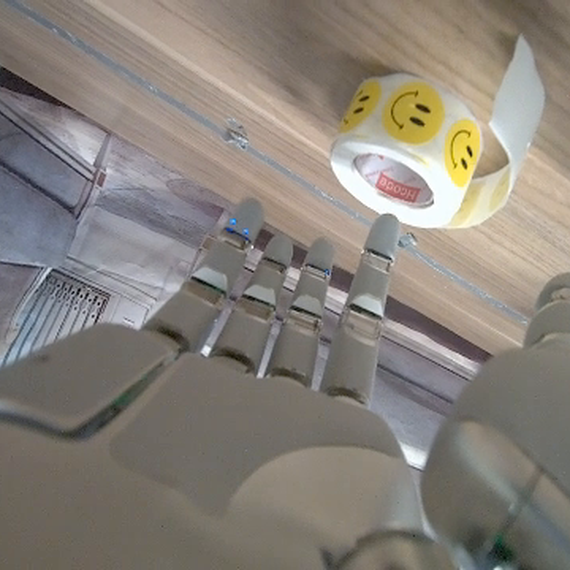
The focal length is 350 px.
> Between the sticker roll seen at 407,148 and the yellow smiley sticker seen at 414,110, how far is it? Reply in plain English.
They're about 1.5 cm apart.
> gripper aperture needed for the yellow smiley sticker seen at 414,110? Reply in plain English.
I'd put it at 2.3 cm.
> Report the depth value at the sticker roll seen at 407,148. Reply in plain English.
I'd estimate 13.8 cm.
